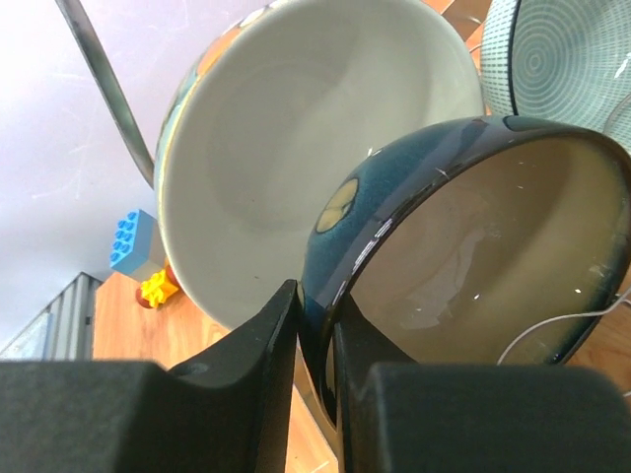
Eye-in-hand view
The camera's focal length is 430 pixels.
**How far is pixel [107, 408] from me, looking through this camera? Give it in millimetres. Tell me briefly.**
Estimated at 32 mm.

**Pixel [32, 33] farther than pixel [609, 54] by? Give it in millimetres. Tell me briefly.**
It's 258 mm farther away.

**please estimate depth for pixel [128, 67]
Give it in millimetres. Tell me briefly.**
Roughly 501 mm.

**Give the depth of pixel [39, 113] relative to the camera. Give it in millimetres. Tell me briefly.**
Approximately 499 mm.

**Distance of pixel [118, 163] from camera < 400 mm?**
No

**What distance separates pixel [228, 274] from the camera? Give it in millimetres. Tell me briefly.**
Roughly 189 mm from the viewpoint.

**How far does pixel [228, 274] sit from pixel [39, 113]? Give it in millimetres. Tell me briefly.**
Just about 447 mm.

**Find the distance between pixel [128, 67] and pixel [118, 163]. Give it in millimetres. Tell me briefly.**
About 123 mm apart.

